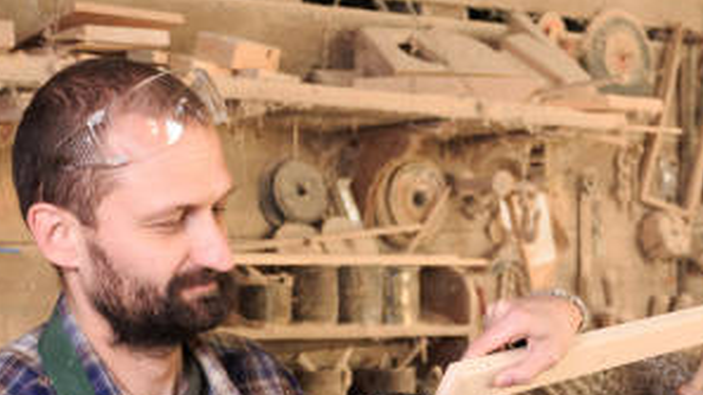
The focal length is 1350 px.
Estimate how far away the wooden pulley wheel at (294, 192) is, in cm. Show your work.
Endpoints: (299, 158), (299, 224)
Real size ≈ 18.7 cm
Size in pixels = 224 - 158 = 66 px
Depth = focal length * real size / size in pixels = 1350 * 18.7 / 66 = 382.5 cm
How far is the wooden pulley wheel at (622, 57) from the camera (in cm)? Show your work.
Endpoints: (617, 10), (617, 92)
Real size ≈ 28.0 cm
Size in pixels = 92 - 10 = 82 px
Depth = focal length * real size / size in pixels = 1350 * 28.0 / 82 = 461.0 cm
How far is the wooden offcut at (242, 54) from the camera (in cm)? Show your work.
Endpoints: (192, 45), (280, 64)
Real size ≈ 21.0 cm
Size in pixels = sqrt((280 - 192)^2 + (64 - 45)^2) = 90 px
Depth = focal length * real size / size in pixels = 1350 * 21.0 / 90 = 315.0 cm
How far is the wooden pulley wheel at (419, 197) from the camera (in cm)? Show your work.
Endpoints: (416, 159), (416, 226)
Real size ≈ 19.7 cm
Size in pixels = 226 - 159 = 67 px
Depth = focal length * real size / size in pixels = 1350 * 19.7 / 67 = 396.9 cm
